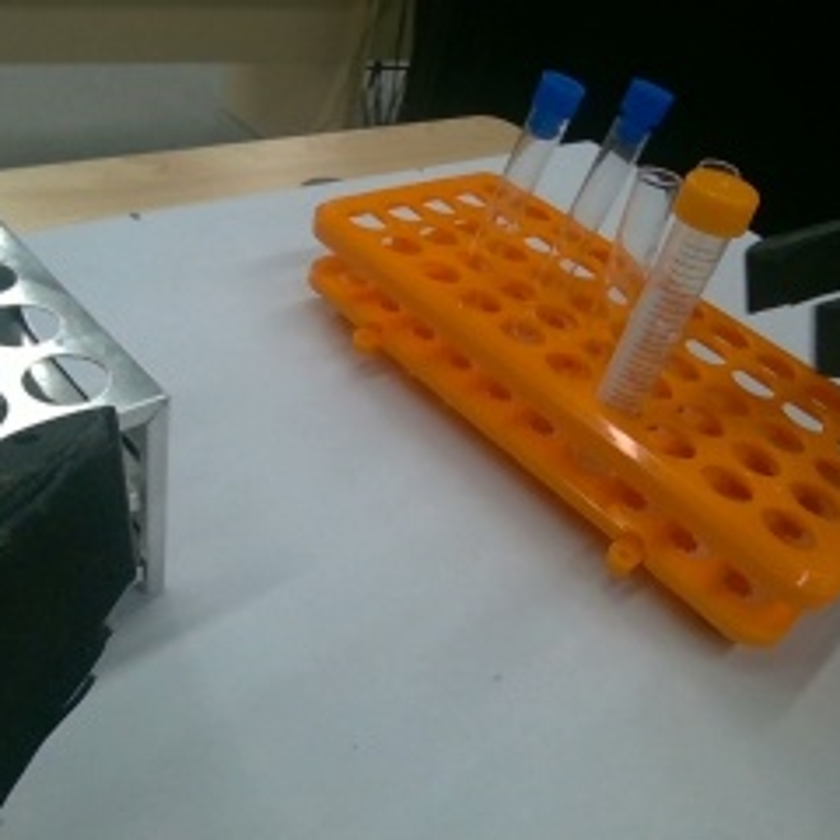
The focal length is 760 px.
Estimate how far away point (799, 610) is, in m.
0.23
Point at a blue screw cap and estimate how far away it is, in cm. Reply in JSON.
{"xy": [561, 92], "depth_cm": 26.7}
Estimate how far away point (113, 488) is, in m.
0.08
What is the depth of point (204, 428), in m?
0.28
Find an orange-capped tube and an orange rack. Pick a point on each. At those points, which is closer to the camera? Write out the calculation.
Orange-capped tube: pixel (715, 204), depth ≈ 20.5 cm
Orange rack: pixel (729, 481), depth ≈ 25.0 cm
Comparison: 20.5 < 25.0
Answer: orange-capped tube
